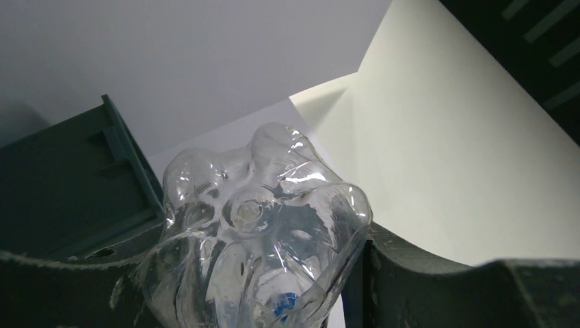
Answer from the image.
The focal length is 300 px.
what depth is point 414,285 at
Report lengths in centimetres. 5.1 centimetres
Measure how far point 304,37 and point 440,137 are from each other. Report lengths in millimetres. 654 millimetres
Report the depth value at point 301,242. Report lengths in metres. 0.074 metres
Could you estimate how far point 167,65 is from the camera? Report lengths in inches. 27.0 inches
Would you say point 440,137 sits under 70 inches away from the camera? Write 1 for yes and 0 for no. 1
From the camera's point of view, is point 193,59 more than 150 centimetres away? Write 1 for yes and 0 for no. 0
